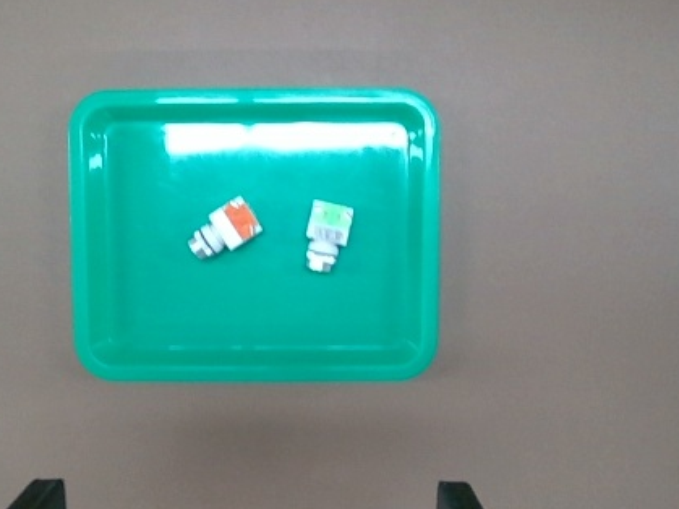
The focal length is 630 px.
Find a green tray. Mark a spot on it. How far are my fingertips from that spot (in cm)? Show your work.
Where the fingertips would meet: at (254, 496), depth ≈ 16.4 cm
Green tray: at (161, 158), depth ≈ 58.7 cm
Forward = object depth - fingertip depth = 58.7 - 16.4 = 42.3 cm
Right of the fingertips ≈ -11.3 cm
Down from the fingertips ≈ -15.6 cm
Total distance = √(forward² + right² + down²) = √(42.3² + (-11.3)² + (-15.6)²) = 46.5 cm
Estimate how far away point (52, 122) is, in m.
0.586
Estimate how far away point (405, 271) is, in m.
0.590
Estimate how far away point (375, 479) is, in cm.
60.5
